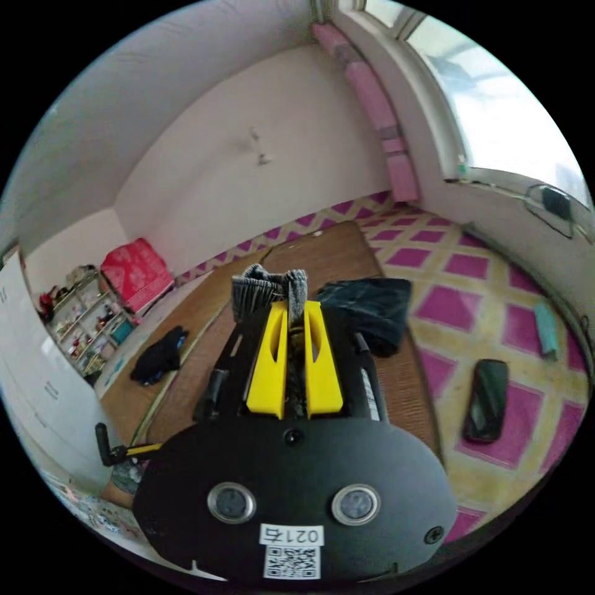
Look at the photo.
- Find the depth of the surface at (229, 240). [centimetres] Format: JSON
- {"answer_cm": 233}
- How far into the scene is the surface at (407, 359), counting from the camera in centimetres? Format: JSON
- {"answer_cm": 39}
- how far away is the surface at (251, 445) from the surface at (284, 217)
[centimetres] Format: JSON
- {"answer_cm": 229}
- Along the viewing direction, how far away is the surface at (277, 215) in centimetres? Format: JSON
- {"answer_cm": 204}
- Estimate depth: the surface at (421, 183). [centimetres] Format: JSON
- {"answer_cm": 116}
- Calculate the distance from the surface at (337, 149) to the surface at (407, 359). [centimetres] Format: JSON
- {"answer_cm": 212}
